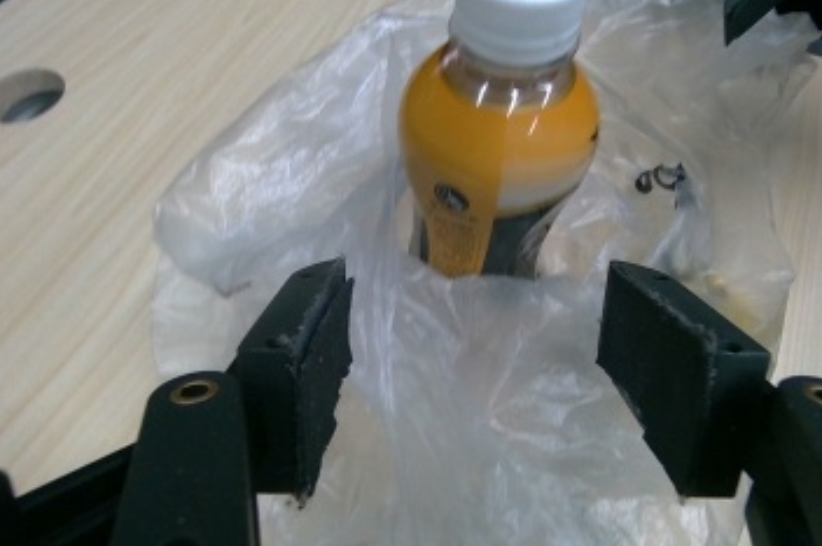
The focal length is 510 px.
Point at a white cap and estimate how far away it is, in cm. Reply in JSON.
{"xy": [517, 22], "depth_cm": 10.6}
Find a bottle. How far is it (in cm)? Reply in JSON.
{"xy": [498, 120], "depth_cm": 12.3}
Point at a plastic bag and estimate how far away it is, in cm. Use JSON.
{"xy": [489, 451], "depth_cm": 15.6}
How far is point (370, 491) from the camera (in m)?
0.209
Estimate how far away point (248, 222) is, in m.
0.183
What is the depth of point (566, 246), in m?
0.237
